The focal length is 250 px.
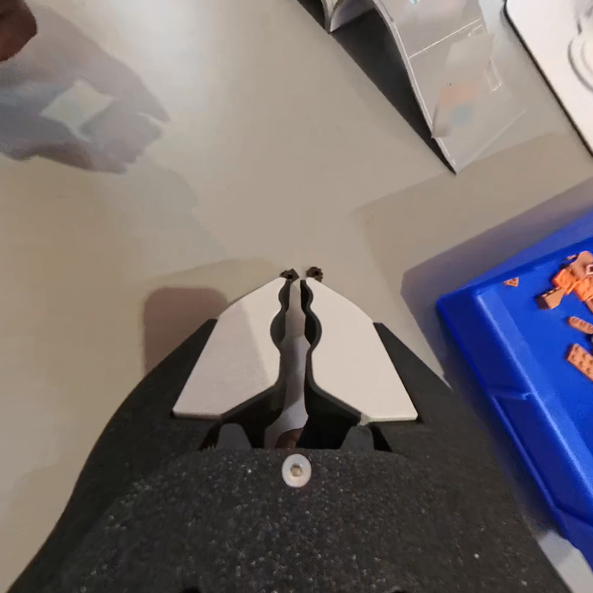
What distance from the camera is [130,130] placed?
168 millimetres

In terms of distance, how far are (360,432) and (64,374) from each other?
0.525 feet

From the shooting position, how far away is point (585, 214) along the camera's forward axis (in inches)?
9.48

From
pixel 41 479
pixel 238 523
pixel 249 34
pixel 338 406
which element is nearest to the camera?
pixel 238 523

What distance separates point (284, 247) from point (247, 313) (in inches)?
3.42

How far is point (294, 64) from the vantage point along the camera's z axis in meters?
0.21

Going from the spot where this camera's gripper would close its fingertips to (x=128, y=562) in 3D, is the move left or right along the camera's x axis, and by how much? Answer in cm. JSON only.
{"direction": "left", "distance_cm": 2.6}

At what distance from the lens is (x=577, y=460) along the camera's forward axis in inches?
5.00

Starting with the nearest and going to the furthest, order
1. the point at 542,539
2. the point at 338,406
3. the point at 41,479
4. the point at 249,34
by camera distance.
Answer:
the point at 338,406 < the point at 41,479 < the point at 542,539 < the point at 249,34

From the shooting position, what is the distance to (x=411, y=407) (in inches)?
2.62

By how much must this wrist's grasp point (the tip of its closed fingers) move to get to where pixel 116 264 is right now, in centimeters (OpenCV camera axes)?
(-10.8, -1.1, 0.6)

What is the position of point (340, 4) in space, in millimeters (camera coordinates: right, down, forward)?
(35, -233, 199)

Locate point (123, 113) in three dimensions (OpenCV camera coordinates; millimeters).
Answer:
(-117, -124, 169)

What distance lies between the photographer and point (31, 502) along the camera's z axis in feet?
0.40

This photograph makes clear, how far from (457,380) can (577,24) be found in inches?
17.92

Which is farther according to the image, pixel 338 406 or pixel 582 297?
pixel 582 297

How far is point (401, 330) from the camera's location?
0.18 metres

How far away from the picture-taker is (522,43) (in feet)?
0.90

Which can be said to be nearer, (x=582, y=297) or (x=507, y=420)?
(x=507, y=420)

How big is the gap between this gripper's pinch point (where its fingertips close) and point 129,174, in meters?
0.13

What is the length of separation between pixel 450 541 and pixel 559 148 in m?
0.37

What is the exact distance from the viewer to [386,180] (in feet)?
0.67

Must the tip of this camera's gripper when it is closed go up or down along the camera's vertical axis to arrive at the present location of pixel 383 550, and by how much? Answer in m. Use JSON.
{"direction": "down", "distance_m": 0.050}

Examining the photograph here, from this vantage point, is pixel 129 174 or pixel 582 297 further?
pixel 582 297

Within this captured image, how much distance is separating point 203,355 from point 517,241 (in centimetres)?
27.1

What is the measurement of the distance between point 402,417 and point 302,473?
29 millimetres

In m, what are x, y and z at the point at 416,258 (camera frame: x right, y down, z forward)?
(0.094, -0.030, 0.194)
